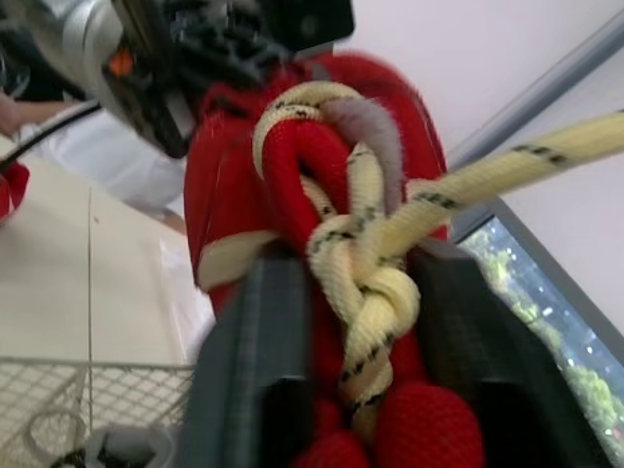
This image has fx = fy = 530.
From this vantage point, how far off is point (591, 149) in meters? Tell me briefly.
Looks like 0.064 meters.
Estimate depth: point (616, 216). I need it in meters. Tell me briefly.
About 0.850 meters from the camera.
Note to self: check how much farther point (528, 117) is from the camera than point (455, 199). I need it in meters. Tell me briefly.
Estimated 0.873 meters.
How much distance lies between point (616, 216) and point (455, 199), point to point in meters? Tell me briefly.
I get 0.915 meters.
how far away is point (528, 117) from point (350, 236)
I need it in meters. Tell me briefly.
0.976 meters
